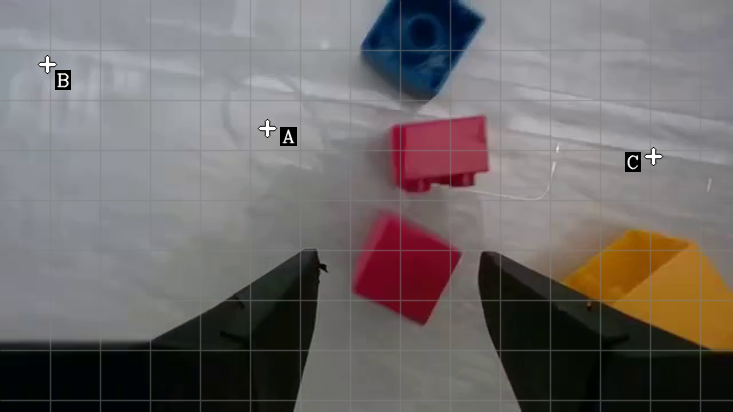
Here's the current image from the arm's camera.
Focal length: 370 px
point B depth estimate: 0.158 meters
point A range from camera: 0.159 meters
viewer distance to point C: 0.160 meters
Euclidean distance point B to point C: 0.263 meters
